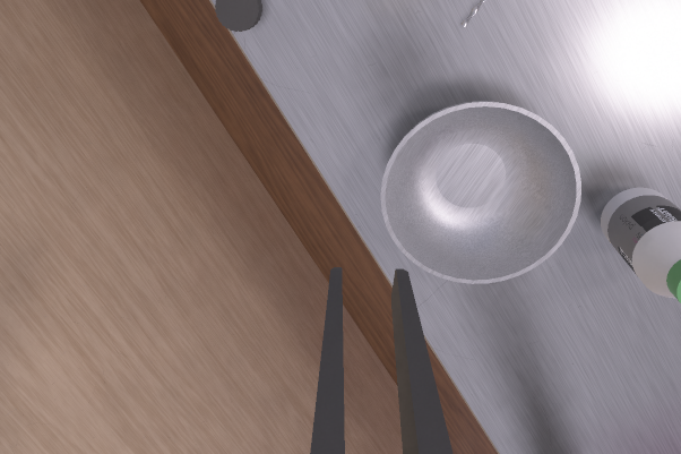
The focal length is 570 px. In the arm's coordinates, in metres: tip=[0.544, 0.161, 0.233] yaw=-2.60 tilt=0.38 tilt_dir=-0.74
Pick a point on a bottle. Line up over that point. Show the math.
Bottle: pixel (647, 238)
Where the gripper would land: (387, 74)
Gap right in the picture ~ 0.165 m
Gap up in the picture ~ -0.081 m
Picture right, in the arm's axes = (cos(yaw), sin(yaw)) = (cos(-2.60), sin(-2.60)) = (-0.857, -0.516)
Picture up, in the arm's axes = (-sin(yaw), cos(yaw)) = (0.516, -0.857)
Move = gap right * picture right + gap up * picture up = 0.165 * (-0.857, -0.516) + (-0.081) * (0.516, -0.857) = (-0.183, -0.016) m
New position = tip + move = (0.544, 0.161) + (-0.183, -0.016) = (0.361, 0.145) m
Distance to move = sqrt((-0.183)**2 + (-0.016)**2) = 0.184 m
Lined up before the move (within 0.02 m)? 0.184 >= 0.02, so no
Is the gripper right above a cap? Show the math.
Cap: pixel (239, 8)
Where the gripper would land: (387, 74)
Gap right in the picture ~ -0.101 m
Gap up in the picture ~ 0.041 m
Picture right, in the arm's axes = (cos(yaw), sin(yaw)) = (cos(-2.60), sin(-2.60)) = (-0.857, -0.516)
Picture up, in the arm's axes = (-sin(yaw), cos(yaw)) = (0.516, -0.857)
Move = gap right * picture right + gap up * picture up = -0.101 * (-0.857, -0.516) + 0.041 * (0.516, -0.857) = (0.108, 0.017) m
New position = tip + move = (0.544, 0.161) + (0.108, 0.017) = (0.652, 0.178) m
Distance to move = sqrt(0.108**2 + 0.017**2) = 0.109 m
Lined up (within 0.02 m)? 0.109 >= 0.02, so no
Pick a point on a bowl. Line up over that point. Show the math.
Bowl: pixel (481, 193)
Where the gripper would land: (387, 74)
Gap right in the picture ~ 0.073 m
Gap up in the picture ~ -0.082 m
Picture right, in the arm's axes = (cos(yaw), sin(yaw)) = (cos(-2.60), sin(-2.60)) = (-0.857, -0.516)
Picture up, in the arm's axes = (-sin(yaw), cos(yaw)) = (0.516, -0.857)
Move = gap right * picture right + gap up * picture up = 0.073 * (-0.857, -0.516) + (-0.082) * (0.516, -0.857) = (-0.105, 0.033) m
New position = tip + move = (0.544, 0.161) + (-0.105, 0.033) = (0.439, 0.194) m
Distance to move = sqrt((-0.105)**2 + 0.033**2) = 0.110 m
Lined up before the move (within 0.02 m)? 0.110 >= 0.02, so no
